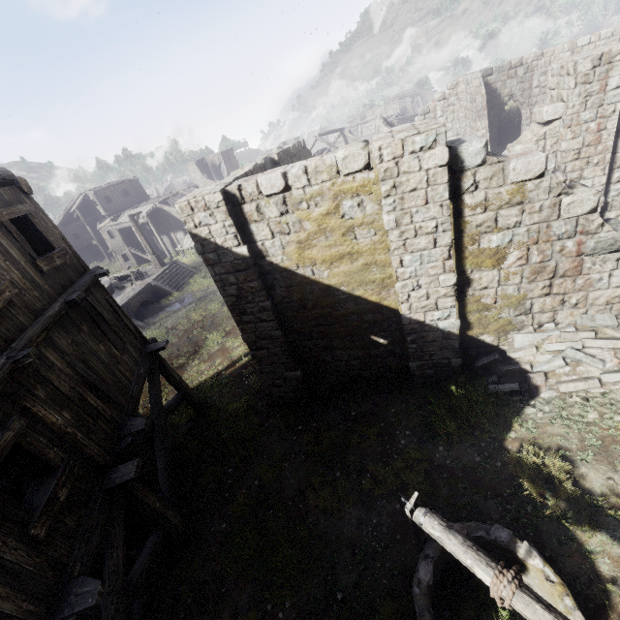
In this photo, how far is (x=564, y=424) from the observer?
6.36 metres

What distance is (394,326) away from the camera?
28.1 feet

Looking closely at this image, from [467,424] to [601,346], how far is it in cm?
343

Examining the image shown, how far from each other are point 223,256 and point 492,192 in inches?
245

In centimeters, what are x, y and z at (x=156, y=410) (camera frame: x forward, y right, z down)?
(916, -454, 296)

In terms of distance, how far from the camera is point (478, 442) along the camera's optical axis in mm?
6984

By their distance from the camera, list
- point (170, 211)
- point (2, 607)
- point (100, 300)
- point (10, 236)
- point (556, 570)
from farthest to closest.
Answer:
point (170, 211) > point (100, 300) > point (10, 236) > point (556, 570) > point (2, 607)

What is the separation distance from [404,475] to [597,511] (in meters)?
3.29

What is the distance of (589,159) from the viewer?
954 cm

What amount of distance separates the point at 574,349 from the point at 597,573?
14.4 ft

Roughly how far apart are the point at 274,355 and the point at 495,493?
20.7ft

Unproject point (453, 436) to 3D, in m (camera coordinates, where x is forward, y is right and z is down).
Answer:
(7.13, 3.31, 2.91)

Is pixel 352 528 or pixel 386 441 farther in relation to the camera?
pixel 386 441

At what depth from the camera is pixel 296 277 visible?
8.17 meters

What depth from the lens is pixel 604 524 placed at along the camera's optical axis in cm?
488

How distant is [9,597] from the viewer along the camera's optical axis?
156 inches

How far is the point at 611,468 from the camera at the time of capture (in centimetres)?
543

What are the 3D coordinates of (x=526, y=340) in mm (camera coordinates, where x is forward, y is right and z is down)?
(7867, 5495, 774)

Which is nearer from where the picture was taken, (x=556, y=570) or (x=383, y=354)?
(x=556, y=570)

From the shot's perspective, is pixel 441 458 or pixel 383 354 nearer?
pixel 441 458

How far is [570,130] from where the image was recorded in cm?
922

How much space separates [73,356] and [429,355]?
8.60 metres

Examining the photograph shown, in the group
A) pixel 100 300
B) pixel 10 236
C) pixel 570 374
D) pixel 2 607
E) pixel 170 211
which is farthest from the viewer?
pixel 170 211
